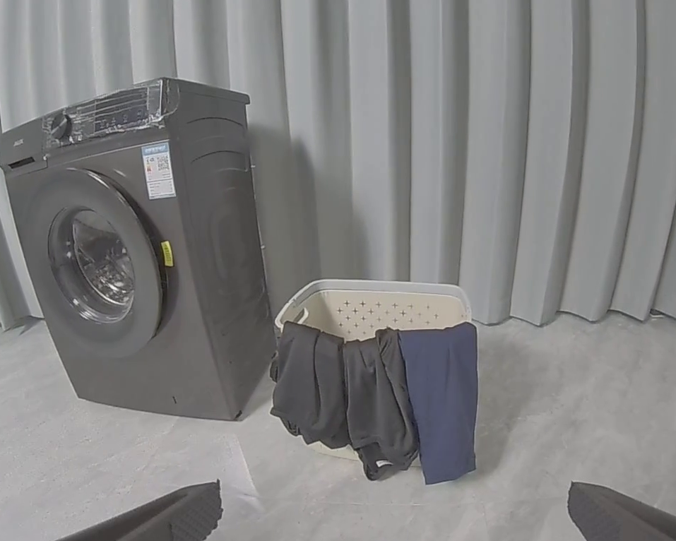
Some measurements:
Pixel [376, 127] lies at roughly 1.136 m from the camera.
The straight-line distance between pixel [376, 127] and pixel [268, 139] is 0.362 m.
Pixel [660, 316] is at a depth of 1.221 m.
